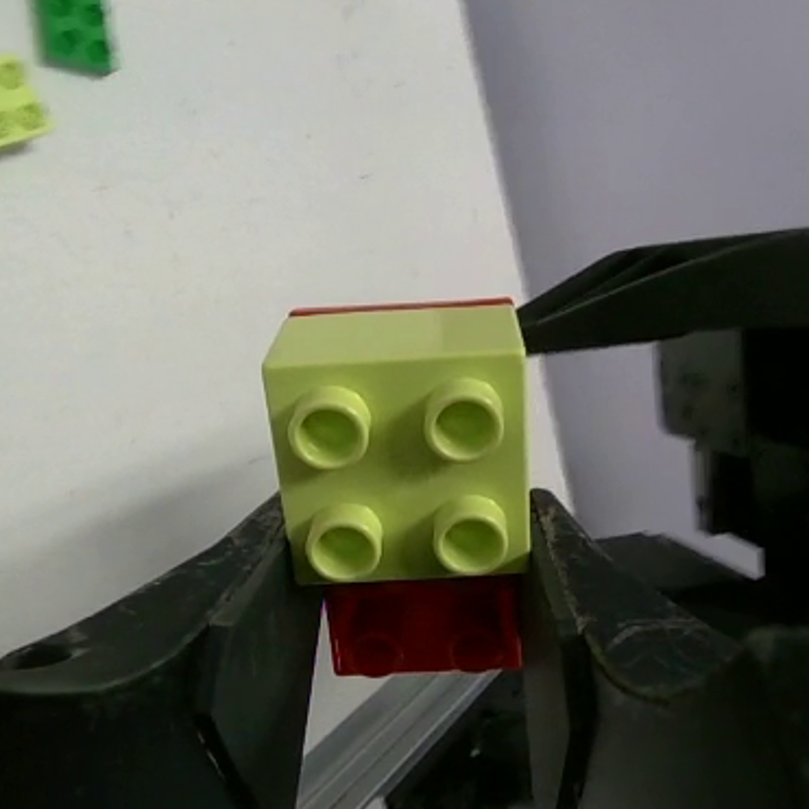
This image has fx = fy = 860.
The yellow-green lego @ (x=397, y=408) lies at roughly 10.2 cm from the camera.
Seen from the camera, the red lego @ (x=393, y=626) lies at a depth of 12.2 cm.
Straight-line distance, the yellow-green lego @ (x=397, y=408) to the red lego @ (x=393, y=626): 3.7 cm.
